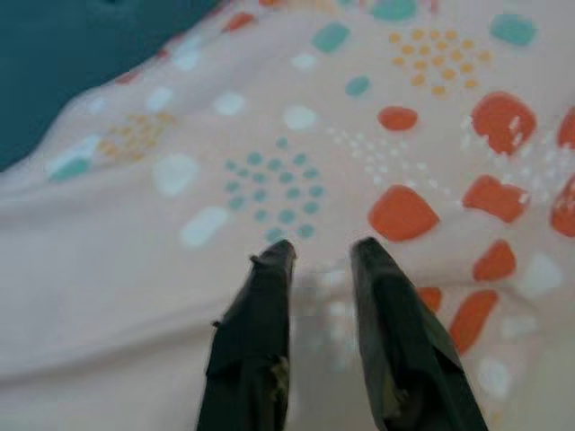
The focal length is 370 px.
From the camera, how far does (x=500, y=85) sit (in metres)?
0.185

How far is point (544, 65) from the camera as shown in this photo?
19.1cm

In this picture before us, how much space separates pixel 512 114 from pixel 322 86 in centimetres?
9.6

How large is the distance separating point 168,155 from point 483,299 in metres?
0.162

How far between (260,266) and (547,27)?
0.222 meters

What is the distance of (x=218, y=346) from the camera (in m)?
0.071

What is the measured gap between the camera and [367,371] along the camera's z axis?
83 millimetres

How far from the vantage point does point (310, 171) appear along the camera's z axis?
172mm

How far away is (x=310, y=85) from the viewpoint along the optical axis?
200 millimetres

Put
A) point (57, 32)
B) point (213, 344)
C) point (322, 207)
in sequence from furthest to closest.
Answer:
point (57, 32) → point (322, 207) → point (213, 344)

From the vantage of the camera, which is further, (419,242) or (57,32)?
(57,32)

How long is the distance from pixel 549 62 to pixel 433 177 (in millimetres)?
101

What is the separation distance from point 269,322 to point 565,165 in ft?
0.580

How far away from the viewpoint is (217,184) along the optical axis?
0.574 ft

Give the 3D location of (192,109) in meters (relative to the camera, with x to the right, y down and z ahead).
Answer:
(-0.053, -0.058, 0.205)

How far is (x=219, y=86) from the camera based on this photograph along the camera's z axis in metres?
0.212

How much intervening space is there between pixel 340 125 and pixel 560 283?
0.126 m

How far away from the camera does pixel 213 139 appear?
0.621 feet

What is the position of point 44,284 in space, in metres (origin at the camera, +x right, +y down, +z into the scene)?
(-0.107, 0.032, 0.160)

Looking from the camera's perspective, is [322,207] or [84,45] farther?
[84,45]

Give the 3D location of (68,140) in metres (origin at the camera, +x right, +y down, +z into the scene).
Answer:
(-0.133, -0.044, 0.222)

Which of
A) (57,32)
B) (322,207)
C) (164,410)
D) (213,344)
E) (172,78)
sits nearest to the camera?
(213,344)

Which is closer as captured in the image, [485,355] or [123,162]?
[485,355]
